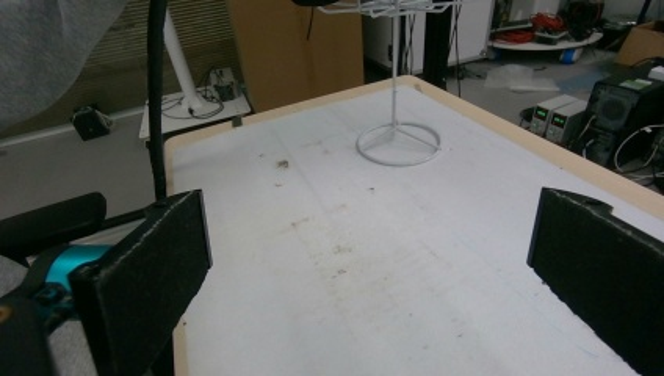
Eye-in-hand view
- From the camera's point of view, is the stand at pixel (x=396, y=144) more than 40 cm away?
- Yes
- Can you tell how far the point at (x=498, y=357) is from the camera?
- 27.5 cm
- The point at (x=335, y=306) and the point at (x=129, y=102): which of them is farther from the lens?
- The point at (x=129, y=102)
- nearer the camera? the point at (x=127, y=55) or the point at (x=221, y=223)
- The point at (x=221, y=223)
